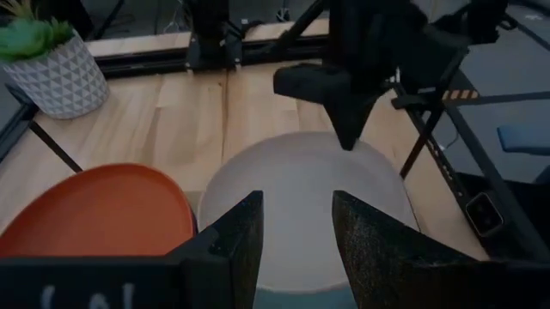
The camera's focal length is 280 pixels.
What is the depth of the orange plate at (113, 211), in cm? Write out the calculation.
Actual size ≈ 17.1 cm
Edges: (23, 210), (190, 209)
Size in the image = sqrt((190 - 23)^2 + (210 - 209)^2) = 167 px
Distance = focal length * actual size / size in the image = 280 * 17.1 / 167 = 28.7 cm
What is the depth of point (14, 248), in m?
0.27
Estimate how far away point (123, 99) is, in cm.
55.8
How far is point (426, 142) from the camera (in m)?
0.45
